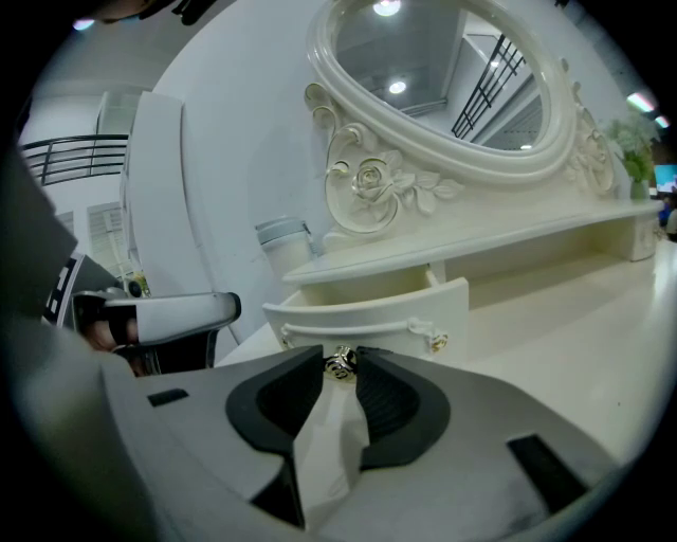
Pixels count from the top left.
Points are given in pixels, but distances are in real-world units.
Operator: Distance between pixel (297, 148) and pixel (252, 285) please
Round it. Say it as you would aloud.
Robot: forty-two centimetres
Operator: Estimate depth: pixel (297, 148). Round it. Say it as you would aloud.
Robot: thirty-one centimetres
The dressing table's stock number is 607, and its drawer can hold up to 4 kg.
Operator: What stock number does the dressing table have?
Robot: 607
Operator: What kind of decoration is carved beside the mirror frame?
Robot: It has carved flowers and leaves with curling scrolls.
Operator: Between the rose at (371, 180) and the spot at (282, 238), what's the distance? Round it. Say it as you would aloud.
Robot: seventeen centimetres
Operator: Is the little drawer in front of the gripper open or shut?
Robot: Open
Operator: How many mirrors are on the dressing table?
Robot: One
